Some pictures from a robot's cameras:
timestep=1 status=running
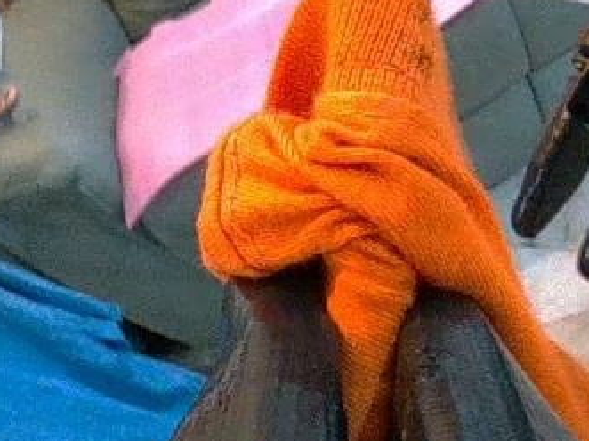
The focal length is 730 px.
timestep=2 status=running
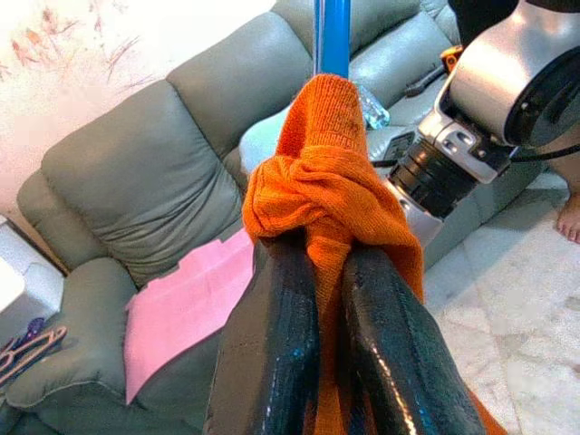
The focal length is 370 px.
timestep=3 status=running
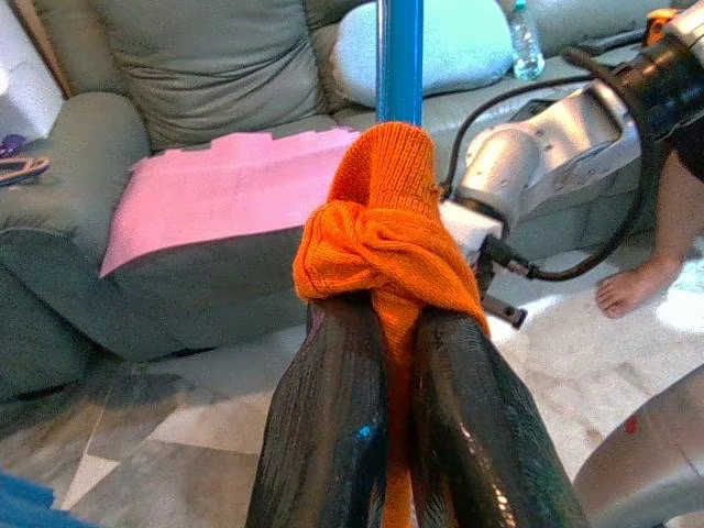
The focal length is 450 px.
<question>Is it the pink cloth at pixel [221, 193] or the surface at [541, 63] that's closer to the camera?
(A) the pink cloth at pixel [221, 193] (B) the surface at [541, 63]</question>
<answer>A</answer>
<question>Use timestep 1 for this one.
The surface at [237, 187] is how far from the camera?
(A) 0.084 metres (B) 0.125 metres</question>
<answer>A</answer>
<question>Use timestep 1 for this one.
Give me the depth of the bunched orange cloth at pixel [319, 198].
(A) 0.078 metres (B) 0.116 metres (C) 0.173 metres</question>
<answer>A</answer>
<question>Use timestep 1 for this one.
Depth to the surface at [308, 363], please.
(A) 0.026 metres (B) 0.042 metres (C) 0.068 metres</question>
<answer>C</answer>
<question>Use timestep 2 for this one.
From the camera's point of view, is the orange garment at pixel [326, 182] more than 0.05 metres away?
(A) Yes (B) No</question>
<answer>A</answer>
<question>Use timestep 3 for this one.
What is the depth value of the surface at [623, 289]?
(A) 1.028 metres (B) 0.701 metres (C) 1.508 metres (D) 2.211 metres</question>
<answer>A</answer>
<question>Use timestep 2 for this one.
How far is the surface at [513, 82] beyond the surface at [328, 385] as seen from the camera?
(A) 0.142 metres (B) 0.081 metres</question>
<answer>A</answer>
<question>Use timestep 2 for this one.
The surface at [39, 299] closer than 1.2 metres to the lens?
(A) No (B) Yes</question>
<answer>B</answer>
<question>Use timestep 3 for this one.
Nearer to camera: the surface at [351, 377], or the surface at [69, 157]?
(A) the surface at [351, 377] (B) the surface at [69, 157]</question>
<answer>A</answer>
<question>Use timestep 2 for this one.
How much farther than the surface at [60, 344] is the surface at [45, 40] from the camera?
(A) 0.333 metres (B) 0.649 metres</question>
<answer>A</answer>
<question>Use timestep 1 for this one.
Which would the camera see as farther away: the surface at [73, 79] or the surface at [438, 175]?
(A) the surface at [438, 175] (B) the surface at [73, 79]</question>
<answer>B</answer>
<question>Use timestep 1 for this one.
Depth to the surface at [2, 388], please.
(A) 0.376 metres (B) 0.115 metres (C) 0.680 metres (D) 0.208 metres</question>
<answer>C</answer>
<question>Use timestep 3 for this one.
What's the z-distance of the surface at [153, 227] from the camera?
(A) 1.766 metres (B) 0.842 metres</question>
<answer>B</answer>
